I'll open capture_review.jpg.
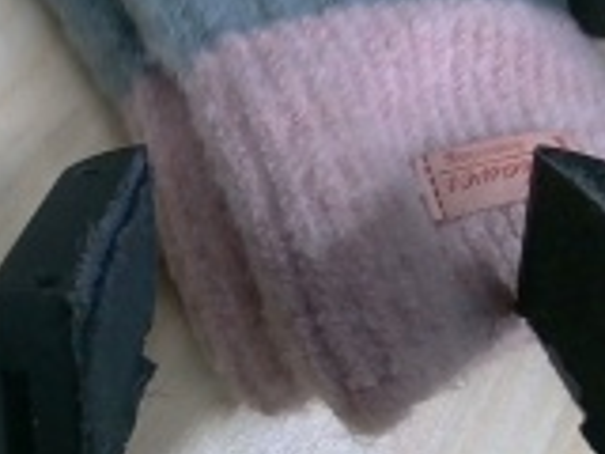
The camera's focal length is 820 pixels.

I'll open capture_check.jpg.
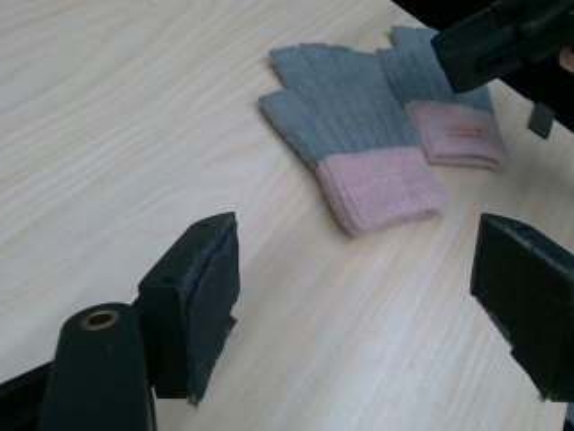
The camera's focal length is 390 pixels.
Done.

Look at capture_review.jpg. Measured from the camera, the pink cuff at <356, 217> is 4 in away.
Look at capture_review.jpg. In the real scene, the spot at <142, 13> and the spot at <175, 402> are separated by 2 in, point to point.
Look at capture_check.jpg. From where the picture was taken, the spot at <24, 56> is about 10 in away.
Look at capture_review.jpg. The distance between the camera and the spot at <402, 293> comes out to 4 in.
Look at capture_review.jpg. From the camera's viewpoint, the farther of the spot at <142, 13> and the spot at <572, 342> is the spot at <142, 13>.
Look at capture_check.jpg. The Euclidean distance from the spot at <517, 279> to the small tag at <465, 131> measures 9 in.
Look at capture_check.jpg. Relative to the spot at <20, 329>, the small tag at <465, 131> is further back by 4 in.
